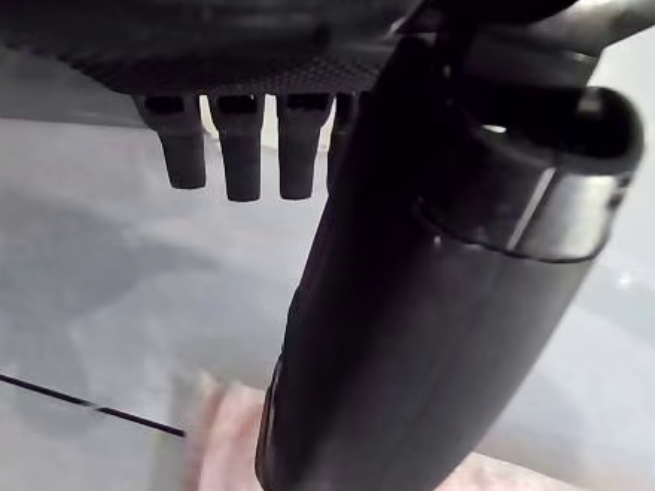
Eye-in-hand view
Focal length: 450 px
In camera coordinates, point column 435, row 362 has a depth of 6.4 cm.
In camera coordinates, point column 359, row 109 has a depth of 6.3 cm.
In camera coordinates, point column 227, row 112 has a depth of 13.4 cm.
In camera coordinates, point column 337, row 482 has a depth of 7.9 cm.
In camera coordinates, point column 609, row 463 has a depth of 27.8 cm.
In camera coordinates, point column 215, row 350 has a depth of 35.5 cm.
